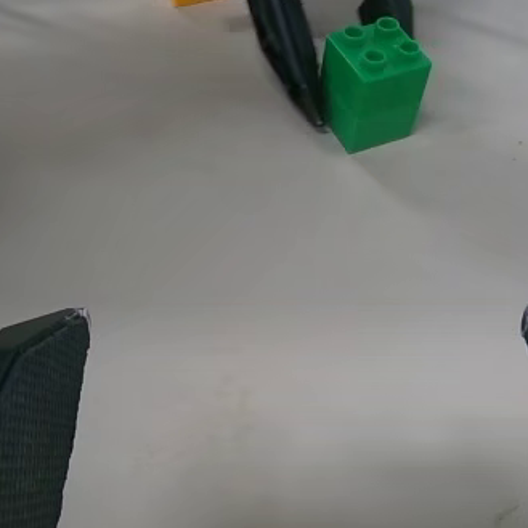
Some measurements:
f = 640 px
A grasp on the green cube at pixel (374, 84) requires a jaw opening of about 1.6 inches.
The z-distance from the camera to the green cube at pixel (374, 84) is 9.1 inches.
